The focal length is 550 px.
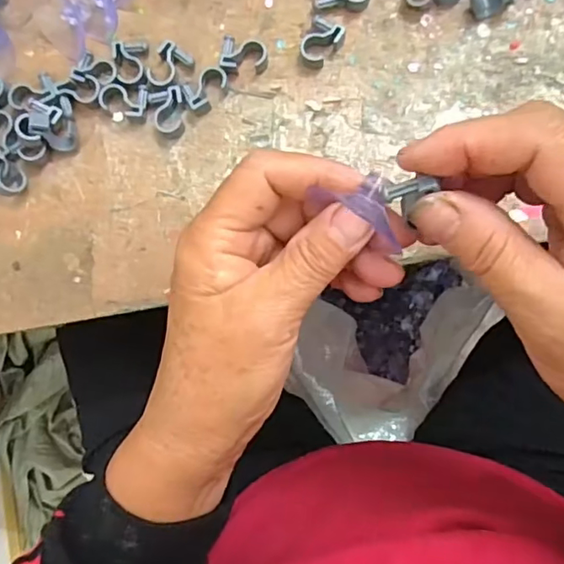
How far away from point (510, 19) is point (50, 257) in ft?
0.915

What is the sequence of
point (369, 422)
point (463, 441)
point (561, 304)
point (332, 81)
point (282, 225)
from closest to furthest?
point (561, 304)
point (282, 225)
point (332, 81)
point (463, 441)
point (369, 422)

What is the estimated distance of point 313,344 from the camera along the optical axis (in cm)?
51.8

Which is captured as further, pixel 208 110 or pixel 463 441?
pixel 463 441

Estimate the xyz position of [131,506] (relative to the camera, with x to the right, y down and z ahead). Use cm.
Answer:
(-6.1, 9.2, 22.3)

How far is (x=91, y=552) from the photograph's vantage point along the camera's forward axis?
22.7 centimetres

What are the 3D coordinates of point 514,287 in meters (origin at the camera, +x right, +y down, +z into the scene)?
(0.073, 0.002, 0.172)

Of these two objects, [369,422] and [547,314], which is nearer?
[547,314]

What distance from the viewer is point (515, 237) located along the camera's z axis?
175 millimetres

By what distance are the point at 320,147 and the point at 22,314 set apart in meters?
0.185

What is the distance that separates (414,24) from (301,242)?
6.62 inches

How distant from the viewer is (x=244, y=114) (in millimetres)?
299

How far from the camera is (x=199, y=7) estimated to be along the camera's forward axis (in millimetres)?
305

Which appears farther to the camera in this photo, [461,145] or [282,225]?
[282,225]

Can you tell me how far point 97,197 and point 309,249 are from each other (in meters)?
0.155

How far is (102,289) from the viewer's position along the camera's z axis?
29.8 cm

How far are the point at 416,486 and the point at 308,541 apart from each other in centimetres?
7.1

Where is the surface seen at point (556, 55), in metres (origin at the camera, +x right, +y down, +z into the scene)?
(0.145, -0.120, 0.289)

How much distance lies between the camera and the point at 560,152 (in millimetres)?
153

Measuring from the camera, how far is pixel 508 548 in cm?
27.8

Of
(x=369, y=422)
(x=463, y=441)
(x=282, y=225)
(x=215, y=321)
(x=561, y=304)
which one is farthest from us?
(x=369, y=422)

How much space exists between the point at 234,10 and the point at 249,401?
220mm

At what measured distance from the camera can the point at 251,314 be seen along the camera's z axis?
0.637 ft
